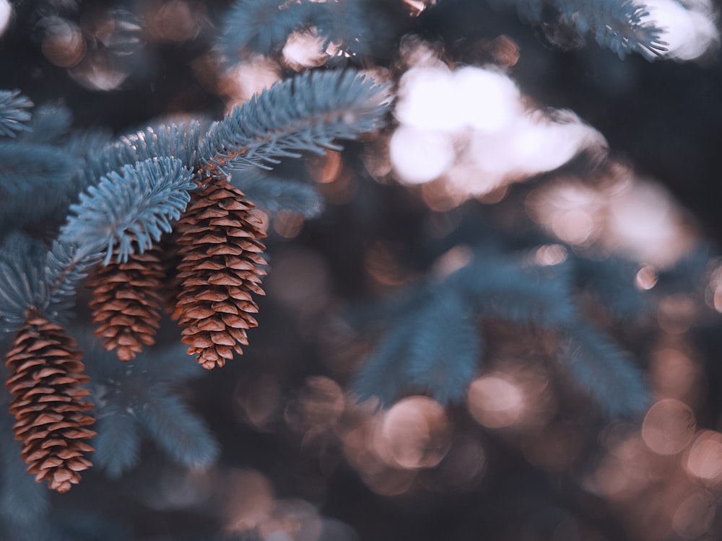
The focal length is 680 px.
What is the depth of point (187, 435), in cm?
43.4
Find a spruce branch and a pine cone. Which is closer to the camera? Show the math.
Spruce branch: at (295, 120), depth ≈ 26.2 cm
Pine cone: at (219, 272), depth ≈ 31.3 cm
Depths: 26.2 < 31.3
Closer: spruce branch
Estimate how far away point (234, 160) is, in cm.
29.6
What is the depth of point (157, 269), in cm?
35.6
